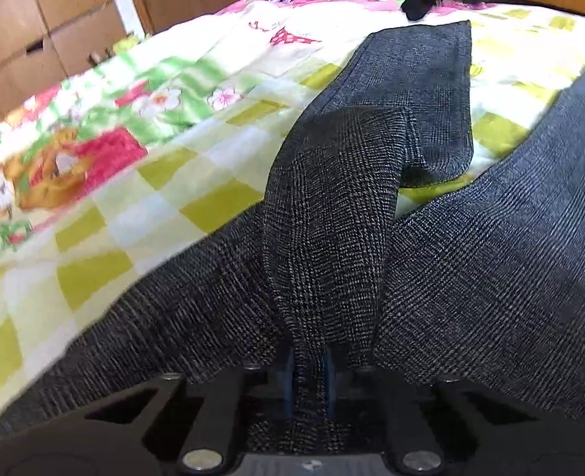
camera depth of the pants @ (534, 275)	17.6cm
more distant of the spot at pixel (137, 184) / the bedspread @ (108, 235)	the spot at pixel (137, 184)
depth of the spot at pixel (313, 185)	18.5cm
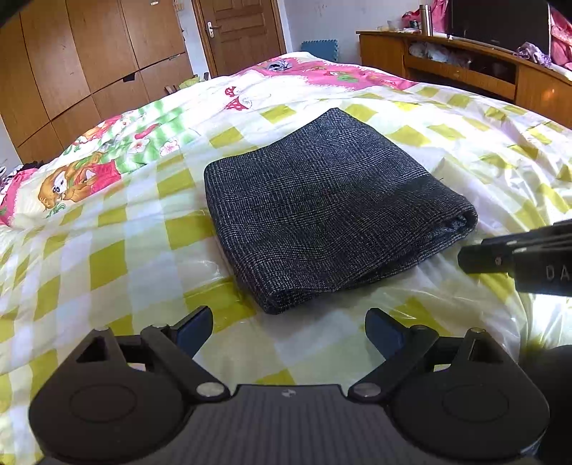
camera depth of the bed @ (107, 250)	27.0cm
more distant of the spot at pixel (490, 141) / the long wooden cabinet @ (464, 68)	the long wooden cabinet @ (464, 68)
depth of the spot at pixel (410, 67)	105.3cm
